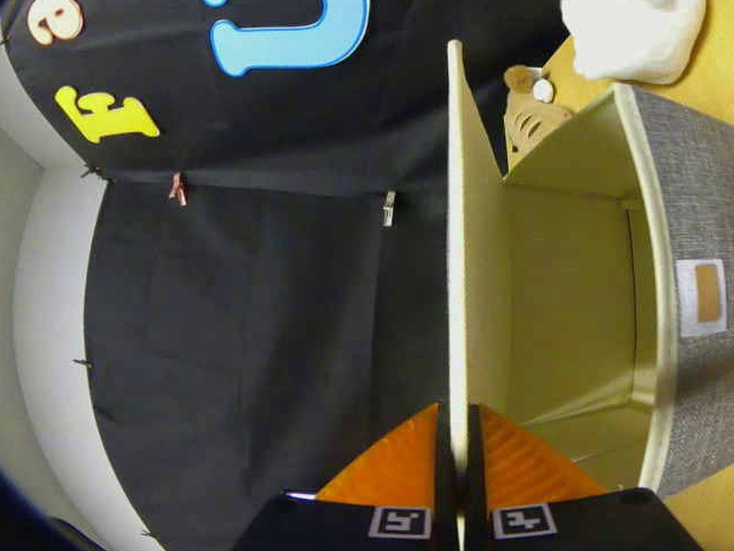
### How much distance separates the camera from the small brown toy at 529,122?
Around 52.0 centimeters.

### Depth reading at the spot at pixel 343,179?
The camera is 105.3 centimeters from the spot at pixel 343,179.

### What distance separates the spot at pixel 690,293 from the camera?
Close to 11.6 centimeters.

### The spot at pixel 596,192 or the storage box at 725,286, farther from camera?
The spot at pixel 596,192 is further.

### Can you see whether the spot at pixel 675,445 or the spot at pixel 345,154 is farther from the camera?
Looks like the spot at pixel 345,154.

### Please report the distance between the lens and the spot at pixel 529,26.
It's 46.4 centimeters away.

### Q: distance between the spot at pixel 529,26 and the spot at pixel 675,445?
Roughly 70.2 centimeters.

